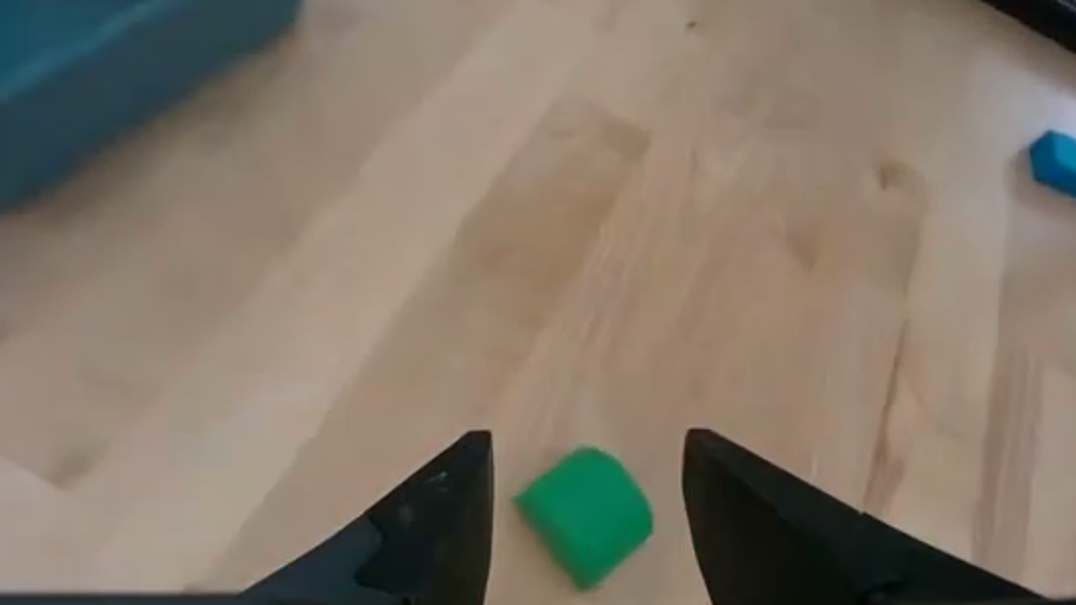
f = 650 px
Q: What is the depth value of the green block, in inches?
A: 7.8 inches
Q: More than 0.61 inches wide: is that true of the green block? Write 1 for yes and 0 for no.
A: 1
